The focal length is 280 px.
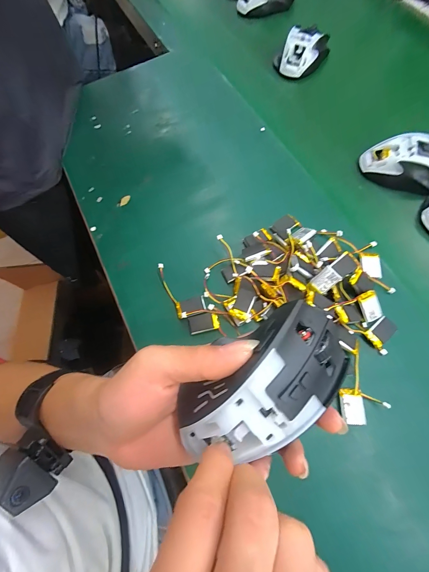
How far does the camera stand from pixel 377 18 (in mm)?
590

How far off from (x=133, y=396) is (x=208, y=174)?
33.8 centimetres

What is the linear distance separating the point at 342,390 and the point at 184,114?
442mm

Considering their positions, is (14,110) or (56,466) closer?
(56,466)

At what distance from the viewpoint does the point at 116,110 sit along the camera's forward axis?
0.456 metres

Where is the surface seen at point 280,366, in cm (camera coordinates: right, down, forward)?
(3.6, 4.3, 15.0)

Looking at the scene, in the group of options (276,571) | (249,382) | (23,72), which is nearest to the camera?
(276,571)

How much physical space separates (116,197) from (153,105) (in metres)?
0.184

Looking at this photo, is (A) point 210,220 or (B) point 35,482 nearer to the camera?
(B) point 35,482

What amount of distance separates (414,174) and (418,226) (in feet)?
0.222

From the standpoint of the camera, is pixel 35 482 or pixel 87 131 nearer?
pixel 35 482

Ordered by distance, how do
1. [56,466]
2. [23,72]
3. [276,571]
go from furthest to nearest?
[23,72] → [56,466] → [276,571]

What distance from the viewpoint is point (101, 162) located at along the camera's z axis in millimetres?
420

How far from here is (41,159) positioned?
391mm

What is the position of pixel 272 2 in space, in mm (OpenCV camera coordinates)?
(112, -545, 534)

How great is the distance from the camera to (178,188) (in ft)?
1.304

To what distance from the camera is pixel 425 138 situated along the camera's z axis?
360 millimetres

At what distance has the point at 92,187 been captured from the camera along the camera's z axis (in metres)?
0.398

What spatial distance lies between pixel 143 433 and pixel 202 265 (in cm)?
20.3

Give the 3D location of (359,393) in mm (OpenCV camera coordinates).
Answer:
(141, 104, 269)

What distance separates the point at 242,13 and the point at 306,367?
2.343 feet

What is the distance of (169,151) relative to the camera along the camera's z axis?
422mm

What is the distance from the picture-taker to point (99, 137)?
17.42 inches
